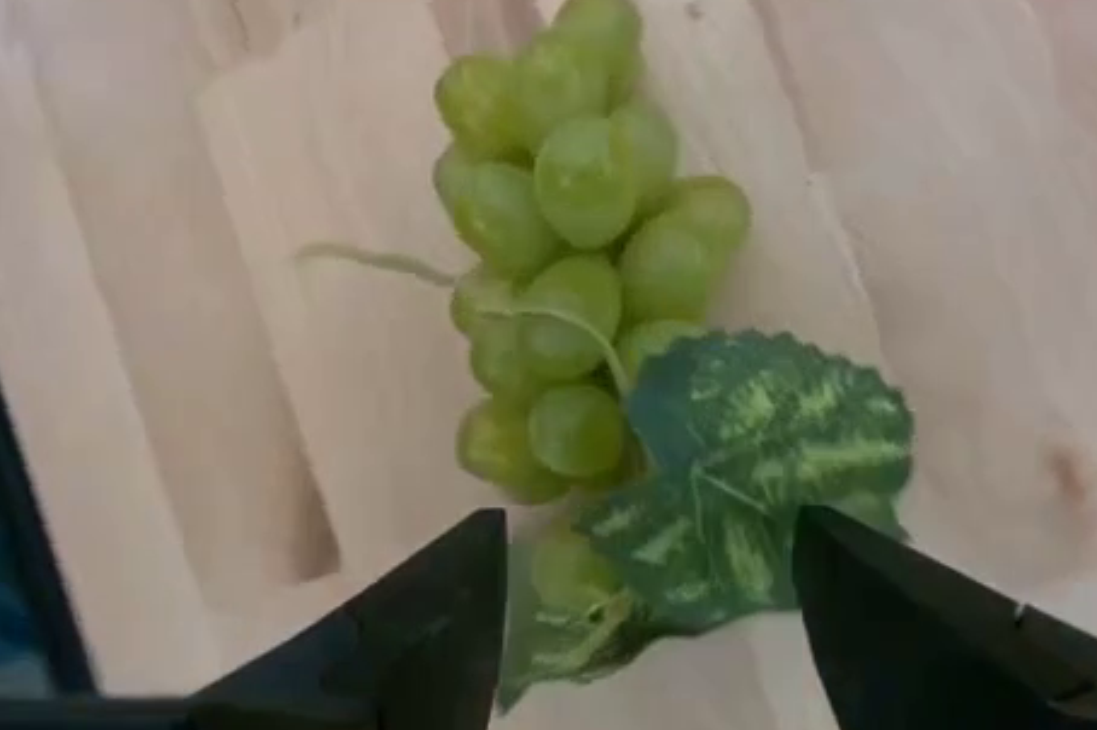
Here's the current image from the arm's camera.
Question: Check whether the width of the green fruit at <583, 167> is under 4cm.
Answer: Yes.

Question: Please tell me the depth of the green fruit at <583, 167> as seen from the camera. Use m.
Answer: ~0.125m.

